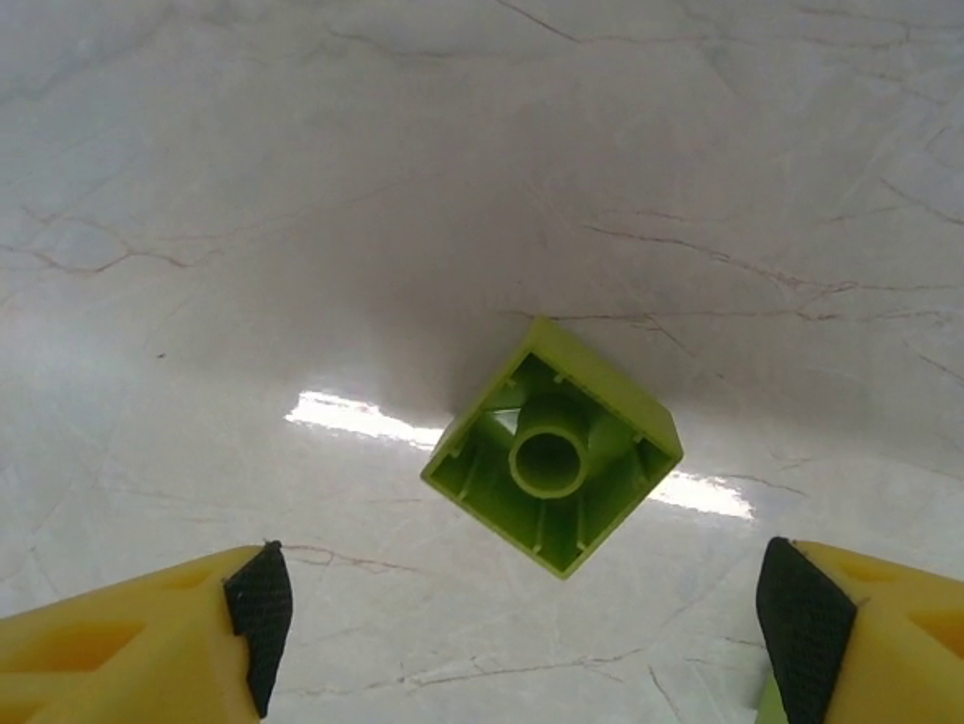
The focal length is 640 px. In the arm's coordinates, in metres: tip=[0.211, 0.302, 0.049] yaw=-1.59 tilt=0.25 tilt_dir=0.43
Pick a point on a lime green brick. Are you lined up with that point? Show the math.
Lime green brick: pixel (553, 467)
Spot straight below the gripper: (534, 511)
Error right in the image ≈ 0.003 m
Error up in the image ≈ 0.007 m
Image right, in the arm's axes = (cos(yaw), sin(yaw)) = (cos(-1.59), sin(-1.59)) = (-0.019, -1.000)
Image up, in the arm's axes = (-sin(yaw), cos(yaw)) = (1.000, -0.019)
Move = error right * image right + error up * image up = 0.003 * (-0.019, -1.000) + 0.007 * (1.000, -0.019) = (0.007, -0.003) m
Target = tip + move = (0.211, 0.302) + (0.007, -0.003) = (0.218, 0.299) m
Distance to move = sqrt(0.007^2 + (-0.003)^2) = 0.008 m
Lined up (within 0.02 m)? 0.008 < 0.02, so yes
